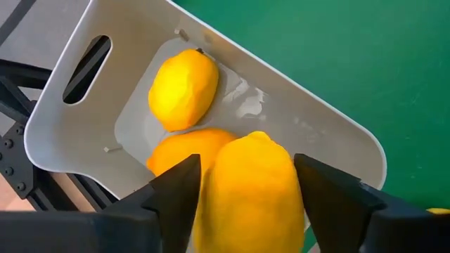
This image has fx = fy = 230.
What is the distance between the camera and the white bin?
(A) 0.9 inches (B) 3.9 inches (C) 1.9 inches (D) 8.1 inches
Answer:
(D) 8.1 inches
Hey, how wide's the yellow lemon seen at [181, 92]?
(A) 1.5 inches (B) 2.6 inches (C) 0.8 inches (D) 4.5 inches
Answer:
(B) 2.6 inches
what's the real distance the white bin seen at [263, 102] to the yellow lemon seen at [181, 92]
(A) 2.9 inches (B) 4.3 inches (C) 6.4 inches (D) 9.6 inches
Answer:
(A) 2.9 inches
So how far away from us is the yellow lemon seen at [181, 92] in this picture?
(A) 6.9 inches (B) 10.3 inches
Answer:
(A) 6.9 inches
